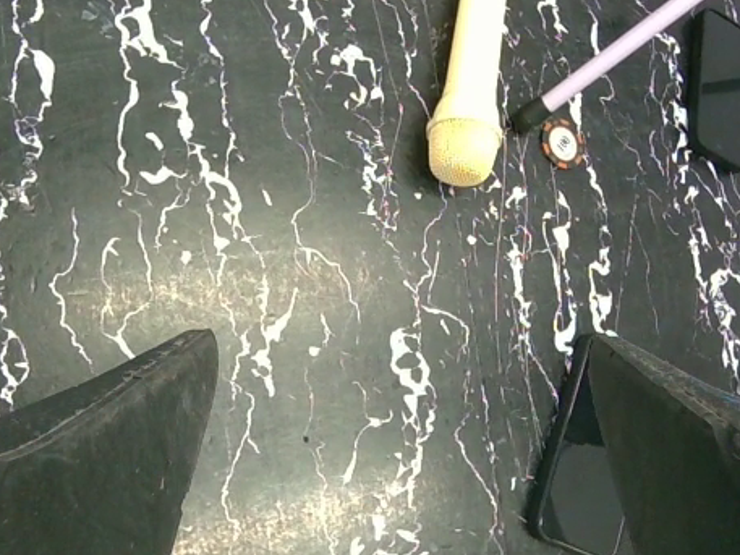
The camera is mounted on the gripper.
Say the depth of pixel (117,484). Around 4.1 inches.
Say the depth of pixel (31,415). Around 3.8 inches.
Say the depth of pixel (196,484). Around 13.5 inches.
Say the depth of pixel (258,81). Around 15.4 inches.
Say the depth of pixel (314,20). Around 16.3 inches.
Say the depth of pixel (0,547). Around 3.0 inches.
